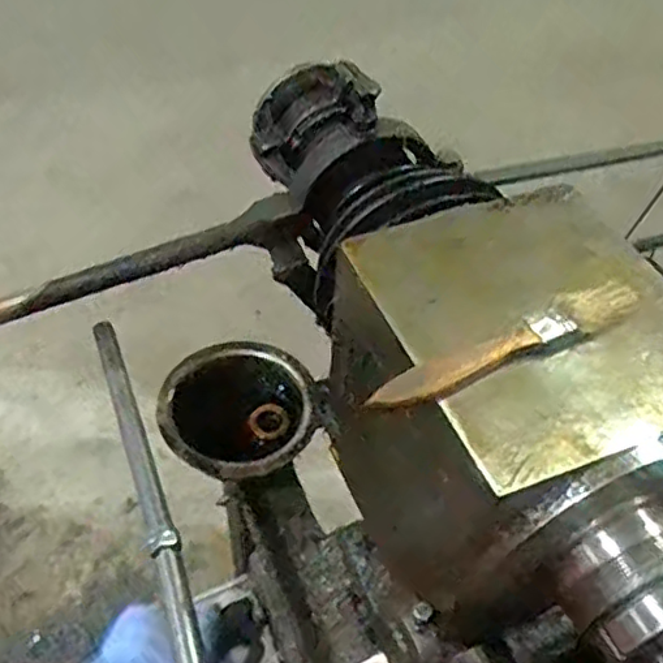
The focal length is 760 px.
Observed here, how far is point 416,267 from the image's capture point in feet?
1.37

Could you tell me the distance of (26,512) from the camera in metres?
1.47

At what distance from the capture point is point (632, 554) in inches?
13.98

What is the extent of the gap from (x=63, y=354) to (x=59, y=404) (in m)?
0.10

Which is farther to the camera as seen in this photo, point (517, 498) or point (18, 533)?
point (18, 533)

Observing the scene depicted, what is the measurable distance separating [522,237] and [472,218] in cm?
3.1

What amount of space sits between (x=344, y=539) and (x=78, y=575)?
86.5 cm

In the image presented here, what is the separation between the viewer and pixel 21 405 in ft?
5.29

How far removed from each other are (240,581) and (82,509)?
94.5 cm

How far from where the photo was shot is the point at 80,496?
150.1 cm

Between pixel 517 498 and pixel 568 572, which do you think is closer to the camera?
pixel 517 498

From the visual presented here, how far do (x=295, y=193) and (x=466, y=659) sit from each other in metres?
0.32

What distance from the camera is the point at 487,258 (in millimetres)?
421

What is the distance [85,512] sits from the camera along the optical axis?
1491 millimetres

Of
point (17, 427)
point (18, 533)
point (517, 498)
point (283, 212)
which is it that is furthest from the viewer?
point (17, 427)

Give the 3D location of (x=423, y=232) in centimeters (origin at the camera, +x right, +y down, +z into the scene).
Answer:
(5.2, -5.6, 42.9)

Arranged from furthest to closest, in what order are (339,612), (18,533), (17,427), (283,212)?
(17,427), (18,533), (339,612), (283,212)

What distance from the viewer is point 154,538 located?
18.28 inches

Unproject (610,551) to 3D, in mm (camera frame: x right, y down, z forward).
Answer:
(130, 103, 359)

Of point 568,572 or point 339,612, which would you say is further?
point 339,612

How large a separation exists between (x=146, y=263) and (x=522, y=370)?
0.943ft

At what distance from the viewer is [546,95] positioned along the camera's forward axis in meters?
1.53

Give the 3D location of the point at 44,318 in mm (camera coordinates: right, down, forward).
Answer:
(-587, -27, 1553)
